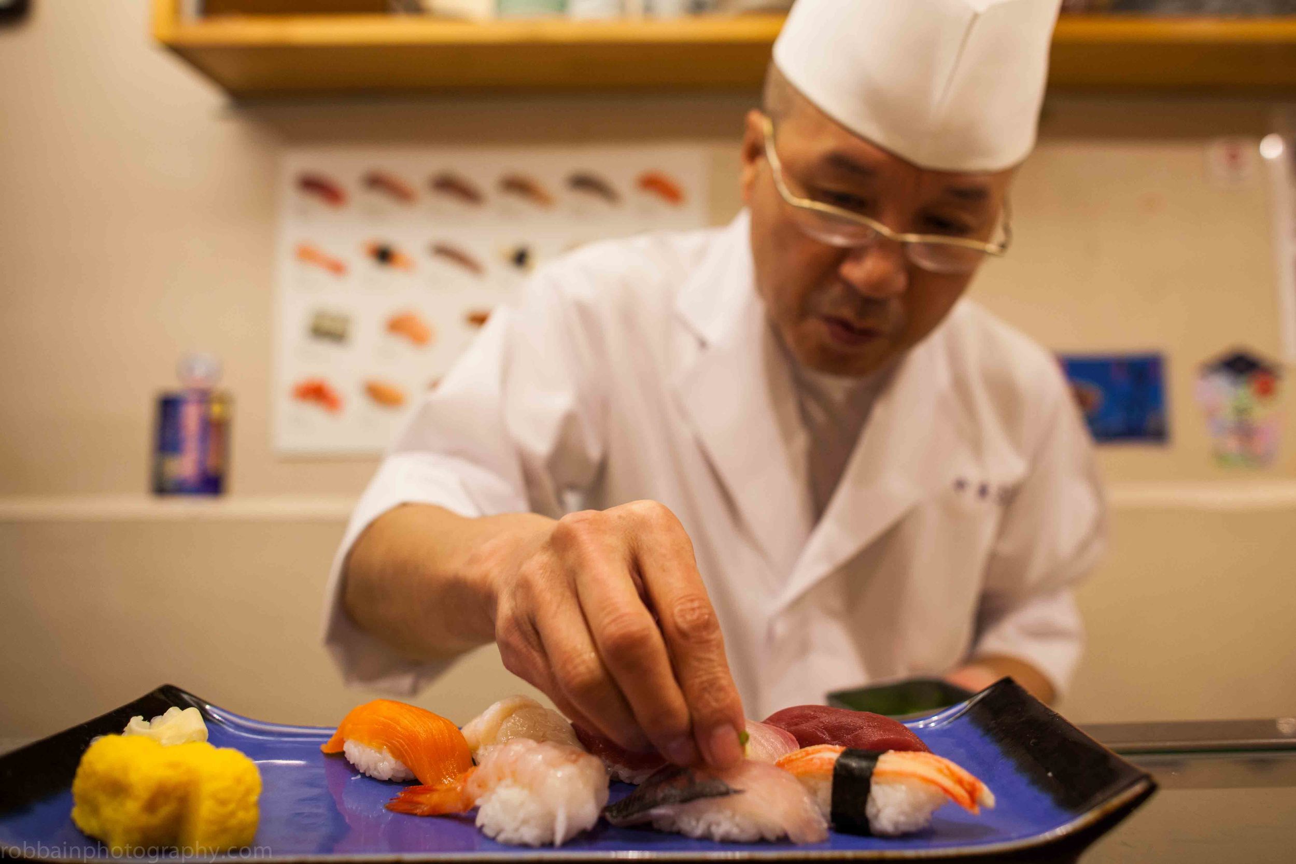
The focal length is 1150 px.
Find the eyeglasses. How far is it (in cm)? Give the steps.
Pixel: (870, 228)
Opposite edges: (774, 184), (999, 257)
Apparent size = √((999 - 774)² + (257 - 184)²) = 237 px
Real size ≈ 13.2 cm
Depth = focal length × real size / apparent size = 1150 × 13.2 / 237 = 64.1 cm
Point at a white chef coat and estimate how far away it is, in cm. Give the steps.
Pixel: (734, 479)
Opposite edges: (423, 402), (1097, 544)
Apparent size = √((1097 - 423)² + (544 - 402)²) = 689 px
Real size ≈ 47.3 cm
Depth = focal length × real size / apparent size = 1150 × 47.3 / 689 = 78.9 cm
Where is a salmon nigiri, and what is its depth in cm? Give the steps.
Pixel: (400, 742)
Opposite edges: (335, 732), (472, 758)
Apparent size = √((472 - 335)² + (758 - 732)²) = 139 px
Real size ≈ 5.0 cm
Depth = focal length × real size / apparent size = 1150 × 5.0 / 139 = 41.4 cm
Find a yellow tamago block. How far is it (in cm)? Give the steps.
Pixel: (165, 794)
Opposite edges: (73, 788), (255, 802)
Apparent size = √((255 - 73)² + (802 - 788)²) = 183 px
Real size ≈ 5.4 cm
Depth = focal length × real size / apparent size = 1150 × 5.4 / 183 = 33.9 cm
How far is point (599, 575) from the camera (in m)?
0.378
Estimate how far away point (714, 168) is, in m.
1.125
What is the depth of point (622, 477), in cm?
79.4
